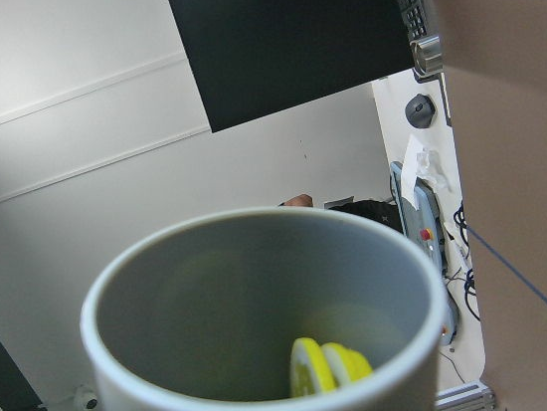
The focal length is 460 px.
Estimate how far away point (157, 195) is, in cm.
278.9
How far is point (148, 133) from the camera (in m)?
2.678
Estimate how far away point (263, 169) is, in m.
2.764
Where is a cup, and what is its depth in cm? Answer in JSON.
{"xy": [195, 315], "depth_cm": 13.5}
